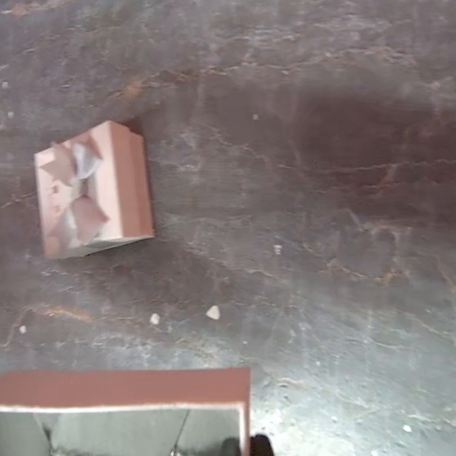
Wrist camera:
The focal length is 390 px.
What's the distance to the box located at [90, 170] from the camera position, in cm? No need to be exact. Return JSON.

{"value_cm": 26}

Could you tell me the width of the box located at [90, 170], in cm? No need to be exact. Return JSON.

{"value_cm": 8}

